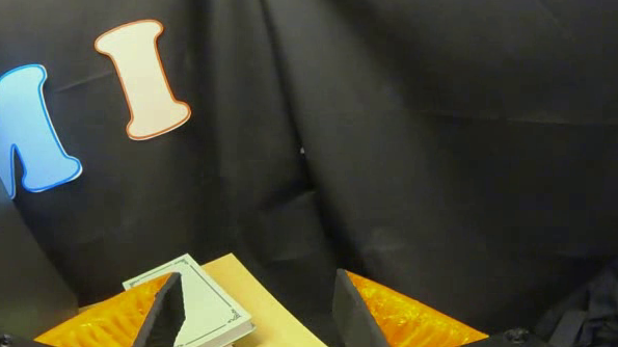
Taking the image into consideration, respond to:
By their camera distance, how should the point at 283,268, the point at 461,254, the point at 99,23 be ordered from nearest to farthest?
the point at 99,23
the point at 461,254
the point at 283,268

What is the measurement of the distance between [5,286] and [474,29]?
0.885m

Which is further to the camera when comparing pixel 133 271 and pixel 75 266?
pixel 133 271

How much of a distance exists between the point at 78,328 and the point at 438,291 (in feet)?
2.942

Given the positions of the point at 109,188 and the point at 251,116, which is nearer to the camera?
the point at 109,188

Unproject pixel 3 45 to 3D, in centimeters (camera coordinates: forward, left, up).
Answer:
(42.1, 63.4, 29.6)

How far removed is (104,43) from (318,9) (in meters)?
0.503

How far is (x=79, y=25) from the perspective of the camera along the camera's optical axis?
0.540m

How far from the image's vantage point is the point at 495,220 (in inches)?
25.96

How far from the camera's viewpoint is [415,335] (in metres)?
0.100

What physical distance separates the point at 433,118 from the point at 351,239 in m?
0.430

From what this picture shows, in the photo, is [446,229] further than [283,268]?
No

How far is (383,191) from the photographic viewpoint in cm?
77.9

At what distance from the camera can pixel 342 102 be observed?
0.734 meters

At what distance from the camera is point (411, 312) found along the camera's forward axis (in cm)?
11.6

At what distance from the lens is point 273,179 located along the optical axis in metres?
0.900

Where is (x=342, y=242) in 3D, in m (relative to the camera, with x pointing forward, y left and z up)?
(0.925, -0.098, -0.223)

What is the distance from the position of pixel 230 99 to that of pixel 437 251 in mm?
684

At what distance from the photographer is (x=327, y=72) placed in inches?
28.26

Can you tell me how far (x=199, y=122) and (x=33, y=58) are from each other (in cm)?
45.8

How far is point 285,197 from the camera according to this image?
0.940m

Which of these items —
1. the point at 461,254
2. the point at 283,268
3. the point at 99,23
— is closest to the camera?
the point at 99,23

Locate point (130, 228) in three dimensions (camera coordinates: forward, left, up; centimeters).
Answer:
(74.0, 44.3, -16.7)
